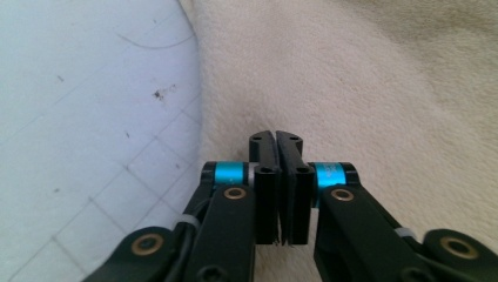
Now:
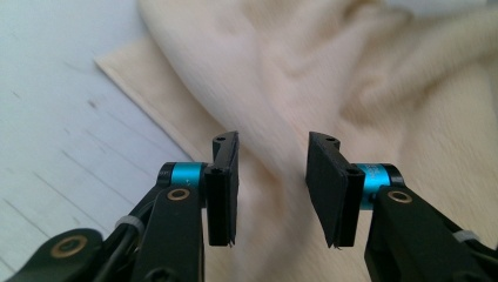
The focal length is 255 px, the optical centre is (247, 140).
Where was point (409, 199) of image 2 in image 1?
on the gripper
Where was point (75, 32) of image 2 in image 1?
out of view
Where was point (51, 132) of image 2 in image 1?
[105, 134]
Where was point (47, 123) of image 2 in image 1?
[100, 121]
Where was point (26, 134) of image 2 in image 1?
[74, 136]
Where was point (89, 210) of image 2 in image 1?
hidden
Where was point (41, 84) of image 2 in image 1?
[90, 63]
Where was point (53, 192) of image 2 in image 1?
[114, 228]
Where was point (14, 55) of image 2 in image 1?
[56, 23]
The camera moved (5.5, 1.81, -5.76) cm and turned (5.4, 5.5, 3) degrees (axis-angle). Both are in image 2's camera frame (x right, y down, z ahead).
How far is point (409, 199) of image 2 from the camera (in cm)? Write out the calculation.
In image 1: it moves with the camera, so can't triangulate
Estimated depth ≈ 6.9 cm
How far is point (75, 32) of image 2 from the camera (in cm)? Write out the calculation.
In image 1: out of view, so can't triangulate
Estimated depth ≈ 23.1 cm
